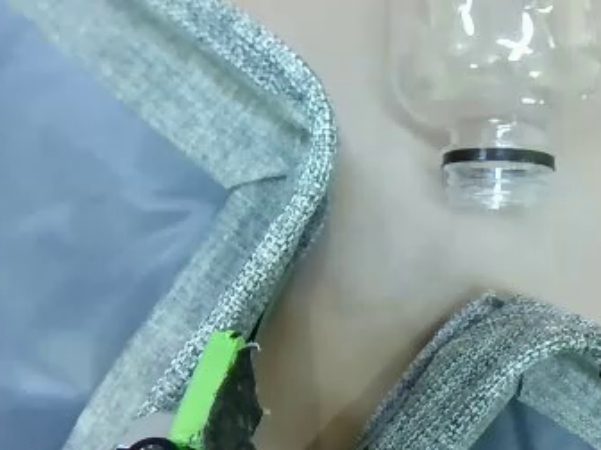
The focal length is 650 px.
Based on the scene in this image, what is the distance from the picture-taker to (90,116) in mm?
256

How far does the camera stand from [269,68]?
0.173 meters

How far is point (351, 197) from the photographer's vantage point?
26.2 centimetres

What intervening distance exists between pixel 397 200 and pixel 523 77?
0.078 metres

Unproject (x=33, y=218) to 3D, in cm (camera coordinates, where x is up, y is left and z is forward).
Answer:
(0.1, 11.2, 25.5)

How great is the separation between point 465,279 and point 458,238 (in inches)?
0.68

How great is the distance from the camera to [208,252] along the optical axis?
24.6 centimetres

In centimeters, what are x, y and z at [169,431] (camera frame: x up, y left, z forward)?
(-3.5, 2.3, 10.6)

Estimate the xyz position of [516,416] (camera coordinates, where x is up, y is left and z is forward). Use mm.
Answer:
(-78, -83, 240)

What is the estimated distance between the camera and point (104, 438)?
0.244 m

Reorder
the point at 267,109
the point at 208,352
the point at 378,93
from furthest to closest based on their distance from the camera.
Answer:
the point at 378,93, the point at 267,109, the point at 208,352

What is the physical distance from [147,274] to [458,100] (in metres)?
0.146

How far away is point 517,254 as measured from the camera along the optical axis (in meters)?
0.260

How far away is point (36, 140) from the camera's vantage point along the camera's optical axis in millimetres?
257

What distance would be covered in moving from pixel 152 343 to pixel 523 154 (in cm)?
15.8

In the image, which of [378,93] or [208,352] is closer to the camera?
[208,352]

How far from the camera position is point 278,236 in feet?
0.527

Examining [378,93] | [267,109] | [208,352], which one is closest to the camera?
[208,352]

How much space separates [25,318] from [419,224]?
0.169m

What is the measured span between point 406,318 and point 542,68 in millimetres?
124

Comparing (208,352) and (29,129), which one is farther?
(29,129)

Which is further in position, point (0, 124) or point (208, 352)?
point (0, 124)

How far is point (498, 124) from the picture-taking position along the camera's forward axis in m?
0.262
